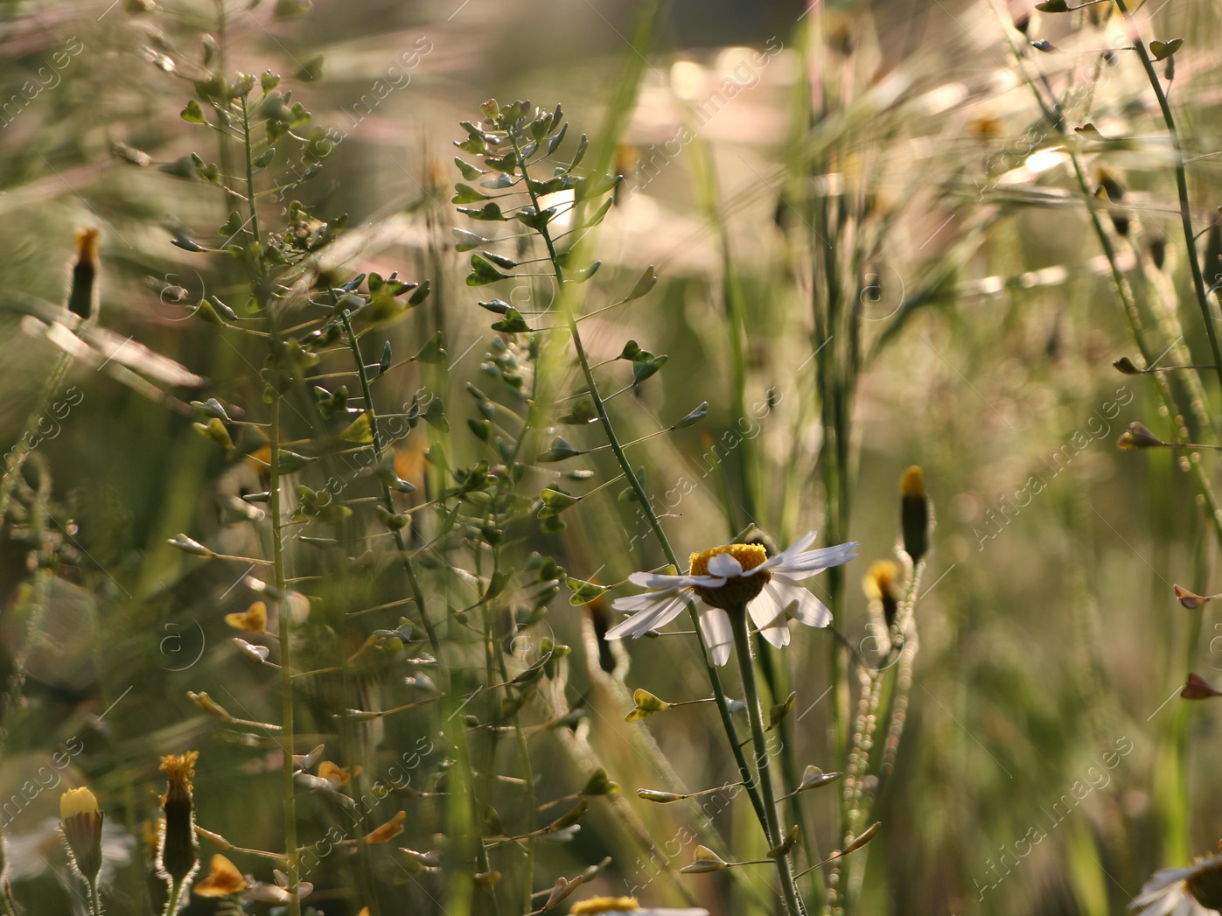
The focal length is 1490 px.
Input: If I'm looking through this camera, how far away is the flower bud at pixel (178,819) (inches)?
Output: That's 6.5 inches.
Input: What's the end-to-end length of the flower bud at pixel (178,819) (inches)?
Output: About 0.6 inches, I think.
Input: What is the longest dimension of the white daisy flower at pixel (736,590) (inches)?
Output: Roughly 1.1 inches.
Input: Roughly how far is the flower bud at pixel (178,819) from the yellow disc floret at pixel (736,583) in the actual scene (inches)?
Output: My estimate is 2.7 inches.
